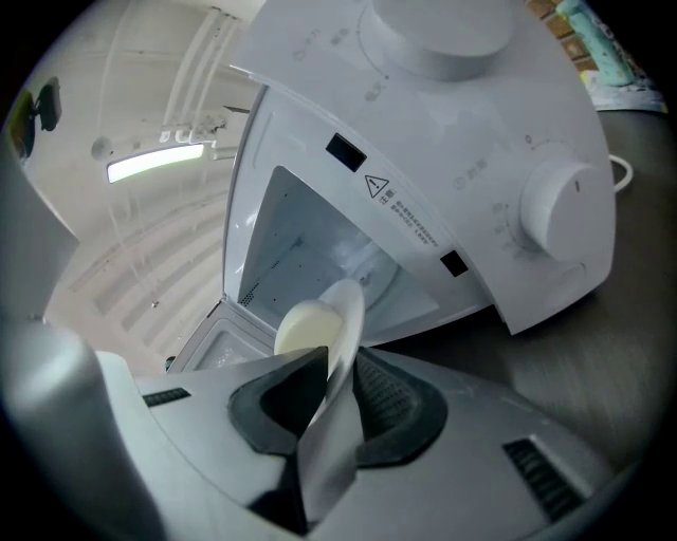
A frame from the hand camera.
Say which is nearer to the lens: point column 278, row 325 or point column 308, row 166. point column 308, row 166
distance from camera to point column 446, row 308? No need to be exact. 130 mm
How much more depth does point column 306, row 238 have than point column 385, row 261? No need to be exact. 167 mm
